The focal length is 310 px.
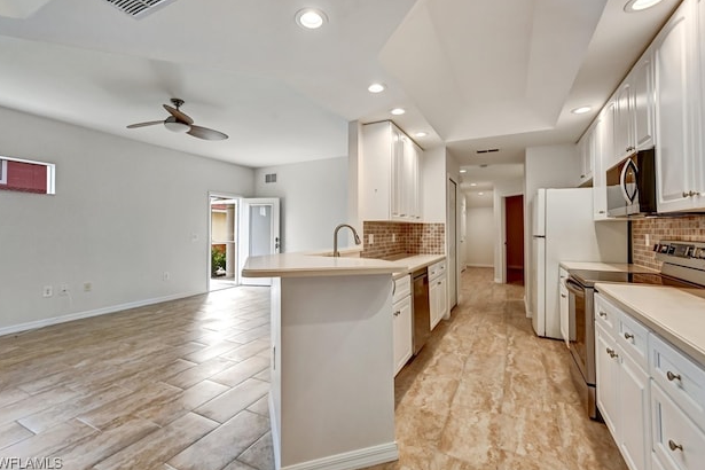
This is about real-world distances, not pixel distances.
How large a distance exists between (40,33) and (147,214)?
3.71 metres

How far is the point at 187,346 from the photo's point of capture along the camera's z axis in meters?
3.26

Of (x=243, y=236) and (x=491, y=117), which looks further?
(x=243, y=236)

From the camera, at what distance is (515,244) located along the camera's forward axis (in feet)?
29.8

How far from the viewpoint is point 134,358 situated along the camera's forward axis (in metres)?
2.97

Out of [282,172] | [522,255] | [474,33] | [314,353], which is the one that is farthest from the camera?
[522,255]

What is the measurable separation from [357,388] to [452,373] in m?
1.43

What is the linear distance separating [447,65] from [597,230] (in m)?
2.31

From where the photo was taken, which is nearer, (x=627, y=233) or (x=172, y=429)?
(x=172, y=429)

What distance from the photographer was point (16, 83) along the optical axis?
301 cm

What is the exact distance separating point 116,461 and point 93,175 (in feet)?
13.9

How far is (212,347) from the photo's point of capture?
3241mm

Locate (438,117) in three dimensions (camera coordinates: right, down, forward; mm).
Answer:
(957, -1311, 3443)

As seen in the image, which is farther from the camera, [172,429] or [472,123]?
[472,123]

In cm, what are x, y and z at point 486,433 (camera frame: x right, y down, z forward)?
(81, 120, 188)

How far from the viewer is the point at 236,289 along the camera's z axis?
255 inches

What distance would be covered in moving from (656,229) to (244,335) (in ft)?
13.5

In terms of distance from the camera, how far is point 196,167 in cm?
584

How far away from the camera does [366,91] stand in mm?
2631

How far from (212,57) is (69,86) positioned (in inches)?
86.4

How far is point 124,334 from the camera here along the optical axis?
3.63m

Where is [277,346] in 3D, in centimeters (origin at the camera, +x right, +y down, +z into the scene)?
(-37, 56, 155)

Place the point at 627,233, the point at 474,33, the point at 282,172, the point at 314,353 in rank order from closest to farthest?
1. the point at 314,353
2. the point at 474,33
3. the point at 627,233
4. the point at 282,172
